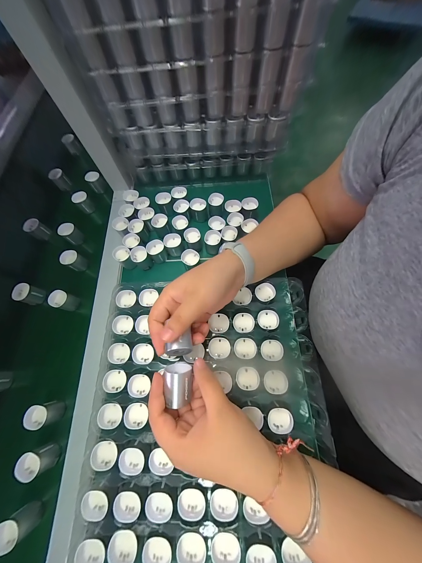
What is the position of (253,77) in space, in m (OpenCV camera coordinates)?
(0.062, -0.298, 0.288)

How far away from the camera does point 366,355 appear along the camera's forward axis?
18.8cm

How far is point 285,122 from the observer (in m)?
0.330

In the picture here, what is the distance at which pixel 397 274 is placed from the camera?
0.167 metres

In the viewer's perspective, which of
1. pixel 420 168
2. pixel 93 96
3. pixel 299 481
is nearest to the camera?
pixel 420 168

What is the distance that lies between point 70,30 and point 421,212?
419mm

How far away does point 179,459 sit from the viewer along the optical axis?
17.6 cm

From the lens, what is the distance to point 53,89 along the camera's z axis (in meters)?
0.269

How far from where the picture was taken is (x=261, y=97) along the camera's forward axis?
313 mm

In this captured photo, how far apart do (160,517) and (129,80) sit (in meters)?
0.550

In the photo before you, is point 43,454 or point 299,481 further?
point 43,454

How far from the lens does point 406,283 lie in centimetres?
16.2

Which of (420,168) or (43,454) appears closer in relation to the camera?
(420,168)

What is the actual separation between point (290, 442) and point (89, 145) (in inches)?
19.99

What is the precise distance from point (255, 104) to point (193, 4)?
13.9 centimetres

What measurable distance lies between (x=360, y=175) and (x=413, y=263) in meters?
0.105

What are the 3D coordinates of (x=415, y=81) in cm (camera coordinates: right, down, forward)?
(15.3, -15.0, 14.8)

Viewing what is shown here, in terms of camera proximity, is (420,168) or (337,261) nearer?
(420,168)

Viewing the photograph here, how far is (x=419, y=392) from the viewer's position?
15.8 centimetres

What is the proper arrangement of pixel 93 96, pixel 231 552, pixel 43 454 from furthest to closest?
pixel 93 96 > pixel 43 454 > pixel 231 552

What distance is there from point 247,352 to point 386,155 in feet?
0.843

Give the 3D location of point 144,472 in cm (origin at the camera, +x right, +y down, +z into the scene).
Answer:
(-7.8, 22.4, 23.0)

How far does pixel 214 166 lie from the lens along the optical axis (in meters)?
0.402
